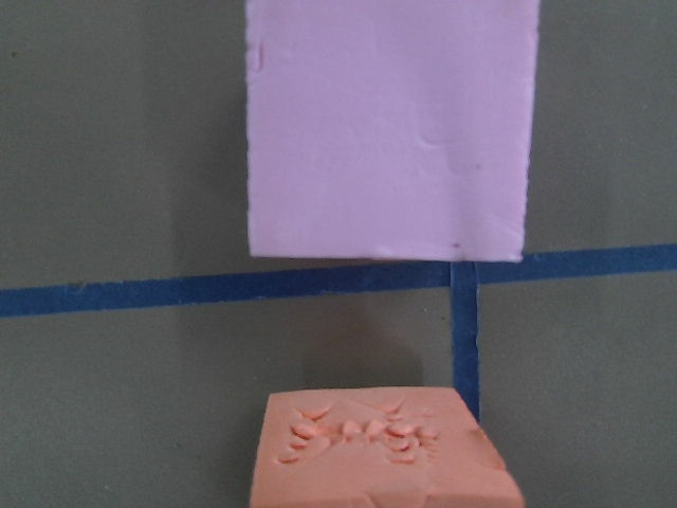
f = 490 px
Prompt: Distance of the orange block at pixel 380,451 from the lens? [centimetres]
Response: 12.2 cm

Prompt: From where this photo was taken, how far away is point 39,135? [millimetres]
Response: 161 mm

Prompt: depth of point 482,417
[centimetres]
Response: 18.2 cm

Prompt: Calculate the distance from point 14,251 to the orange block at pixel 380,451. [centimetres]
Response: 13.8 cm

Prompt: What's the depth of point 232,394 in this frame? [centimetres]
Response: 17.7 cm

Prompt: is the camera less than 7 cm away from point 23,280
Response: no

